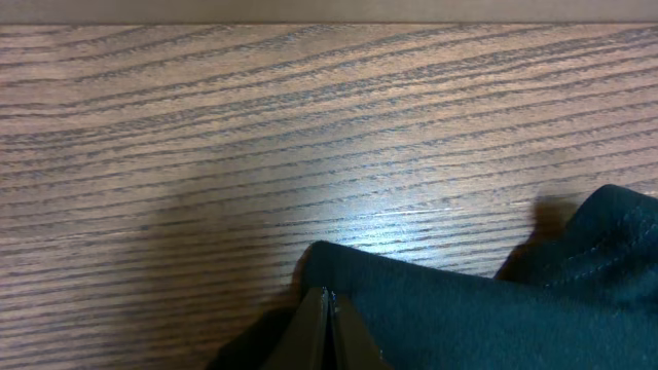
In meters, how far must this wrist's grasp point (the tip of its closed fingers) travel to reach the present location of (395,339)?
0.034

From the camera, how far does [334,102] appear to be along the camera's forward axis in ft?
0.441

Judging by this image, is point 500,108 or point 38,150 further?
point 500,108

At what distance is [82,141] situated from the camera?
0.121m

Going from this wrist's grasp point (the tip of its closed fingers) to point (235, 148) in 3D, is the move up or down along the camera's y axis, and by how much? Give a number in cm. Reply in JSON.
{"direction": "up", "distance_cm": 4.8}

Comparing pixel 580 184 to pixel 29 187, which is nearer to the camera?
pixel 29 187

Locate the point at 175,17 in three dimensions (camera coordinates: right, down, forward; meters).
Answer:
(-0.063, -0.068, 0.134)

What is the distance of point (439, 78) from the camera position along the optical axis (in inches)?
5.58

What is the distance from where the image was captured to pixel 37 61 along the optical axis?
0.415 feet

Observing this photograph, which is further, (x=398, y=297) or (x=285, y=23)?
(x=285, y=23)

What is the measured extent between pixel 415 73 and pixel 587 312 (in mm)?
109

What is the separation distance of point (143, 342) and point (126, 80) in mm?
96

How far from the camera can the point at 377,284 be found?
0.115 metres

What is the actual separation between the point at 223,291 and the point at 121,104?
80 mm

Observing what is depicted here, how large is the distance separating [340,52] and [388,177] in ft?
0.186

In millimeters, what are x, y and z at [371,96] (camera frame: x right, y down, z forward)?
(17, -37, 137)

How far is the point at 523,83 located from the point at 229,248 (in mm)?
140

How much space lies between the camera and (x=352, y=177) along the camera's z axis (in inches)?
5.03

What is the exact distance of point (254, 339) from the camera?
111 mm

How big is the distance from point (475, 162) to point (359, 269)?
0.212ft

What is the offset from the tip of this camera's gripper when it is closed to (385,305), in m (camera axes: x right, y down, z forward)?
(0.020, 0.007, 0.019)

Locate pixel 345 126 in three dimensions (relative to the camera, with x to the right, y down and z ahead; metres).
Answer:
(0.006, -0.023, 0.132)

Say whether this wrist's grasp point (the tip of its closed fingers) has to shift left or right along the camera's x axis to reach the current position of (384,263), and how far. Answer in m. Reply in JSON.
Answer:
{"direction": "right", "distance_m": 0.020}

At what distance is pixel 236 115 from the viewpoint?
129 mm

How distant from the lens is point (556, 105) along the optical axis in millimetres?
145
